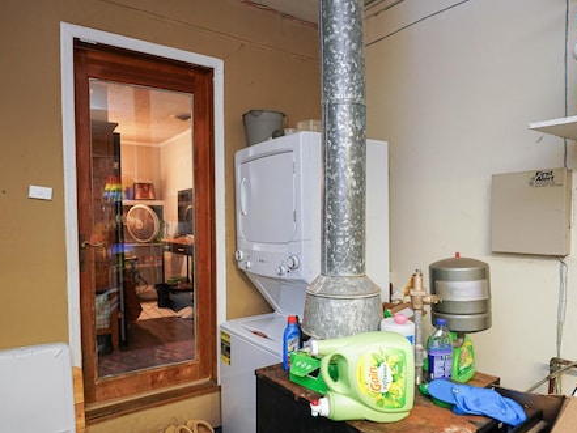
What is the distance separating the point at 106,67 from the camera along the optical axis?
224 centimetres

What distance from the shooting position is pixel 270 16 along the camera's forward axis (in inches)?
105

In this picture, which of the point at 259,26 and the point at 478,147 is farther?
the point at 259,26

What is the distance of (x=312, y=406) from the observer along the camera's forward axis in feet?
3.60

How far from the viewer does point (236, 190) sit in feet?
8.10

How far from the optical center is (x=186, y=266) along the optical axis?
8.18 feet

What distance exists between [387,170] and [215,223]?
1067 millimetres

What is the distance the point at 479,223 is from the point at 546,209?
350 millimetres

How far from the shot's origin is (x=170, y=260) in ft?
8.09

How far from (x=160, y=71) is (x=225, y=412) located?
1976mm

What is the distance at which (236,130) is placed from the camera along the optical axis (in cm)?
254

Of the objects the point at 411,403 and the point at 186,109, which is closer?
the point at 411,403

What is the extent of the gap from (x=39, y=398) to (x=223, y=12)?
2224 millimetres

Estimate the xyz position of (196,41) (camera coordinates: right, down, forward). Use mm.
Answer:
(-520, -992, 2409)

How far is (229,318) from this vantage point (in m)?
2.51

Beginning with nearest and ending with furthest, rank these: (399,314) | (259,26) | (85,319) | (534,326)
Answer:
(399,314)
(534,326)
(85,319)
(259,26)

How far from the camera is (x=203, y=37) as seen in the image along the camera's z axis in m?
2.43

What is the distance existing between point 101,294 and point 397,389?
5.71 ft

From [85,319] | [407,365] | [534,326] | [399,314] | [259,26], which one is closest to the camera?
[407,365]

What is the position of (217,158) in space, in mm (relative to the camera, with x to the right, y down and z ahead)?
(-424, -342, 2511)

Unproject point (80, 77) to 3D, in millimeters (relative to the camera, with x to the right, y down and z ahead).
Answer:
(-1063, -705, 2163)

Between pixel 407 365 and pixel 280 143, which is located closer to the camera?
pixel 407 365

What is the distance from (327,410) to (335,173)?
0.80m
